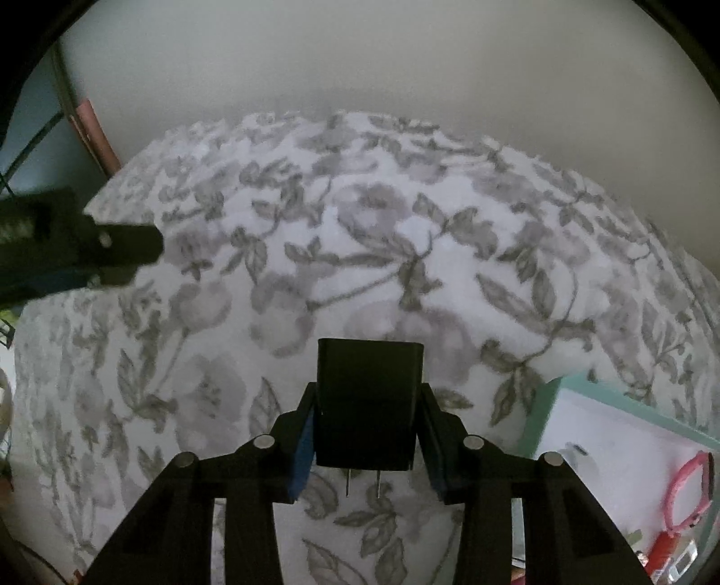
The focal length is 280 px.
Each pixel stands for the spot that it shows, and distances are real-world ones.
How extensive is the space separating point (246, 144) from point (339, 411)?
0.377 m

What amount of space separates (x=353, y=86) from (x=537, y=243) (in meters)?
0.337

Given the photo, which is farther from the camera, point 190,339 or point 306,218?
point 306,218

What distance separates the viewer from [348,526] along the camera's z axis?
0.113m

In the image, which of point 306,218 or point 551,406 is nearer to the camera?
point 551,406

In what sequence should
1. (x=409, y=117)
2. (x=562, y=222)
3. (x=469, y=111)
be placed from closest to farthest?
(x=562, y=222) → (x=469, y=111) → (x=409, y=117)

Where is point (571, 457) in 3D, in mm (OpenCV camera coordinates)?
(119, 81, 112)

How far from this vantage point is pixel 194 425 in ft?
0.468

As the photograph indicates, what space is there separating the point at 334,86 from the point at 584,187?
14.51 inches

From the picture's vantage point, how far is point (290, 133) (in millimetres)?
300

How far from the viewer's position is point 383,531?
4.38 inches

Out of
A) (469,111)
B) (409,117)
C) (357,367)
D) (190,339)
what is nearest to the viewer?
(357,367)

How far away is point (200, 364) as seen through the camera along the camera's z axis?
0.531 feet

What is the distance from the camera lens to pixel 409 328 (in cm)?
16.1

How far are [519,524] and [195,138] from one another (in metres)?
0.655

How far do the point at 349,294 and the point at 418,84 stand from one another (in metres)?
0.316

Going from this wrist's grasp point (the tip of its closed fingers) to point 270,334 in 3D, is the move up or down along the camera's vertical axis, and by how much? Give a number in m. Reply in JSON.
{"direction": "up", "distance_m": 0.026}

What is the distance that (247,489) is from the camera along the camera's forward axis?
0.056 meters

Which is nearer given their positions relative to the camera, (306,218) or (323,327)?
(323,327)

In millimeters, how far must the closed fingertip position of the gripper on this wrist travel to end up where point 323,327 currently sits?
55

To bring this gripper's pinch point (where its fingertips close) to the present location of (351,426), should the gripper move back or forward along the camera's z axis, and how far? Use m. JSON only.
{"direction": "back", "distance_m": 0.032}

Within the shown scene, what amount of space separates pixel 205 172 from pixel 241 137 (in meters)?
0.089

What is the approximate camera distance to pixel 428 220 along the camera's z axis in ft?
0.619

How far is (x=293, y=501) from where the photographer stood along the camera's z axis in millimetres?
64

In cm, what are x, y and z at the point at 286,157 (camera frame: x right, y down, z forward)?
(-8.8, -17.9, 26.6)

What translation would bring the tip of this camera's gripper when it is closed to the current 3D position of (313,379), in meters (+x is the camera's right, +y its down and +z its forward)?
(-0.030, -0.001, 0.023)

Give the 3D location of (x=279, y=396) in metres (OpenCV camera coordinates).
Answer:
(-0.049, 0.046, 0.149)
